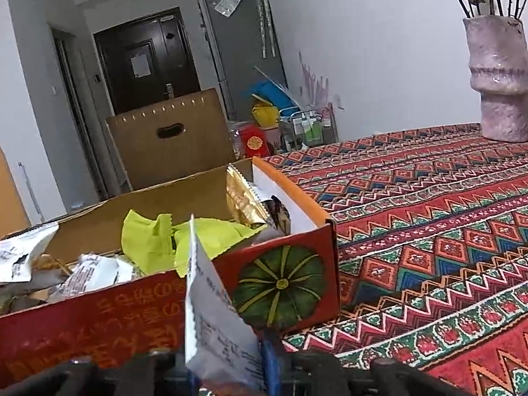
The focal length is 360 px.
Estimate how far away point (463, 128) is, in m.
0.63
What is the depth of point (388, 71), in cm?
115.0
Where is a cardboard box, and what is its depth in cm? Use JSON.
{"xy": [171, 140], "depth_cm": 115.1}
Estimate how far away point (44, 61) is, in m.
2.58
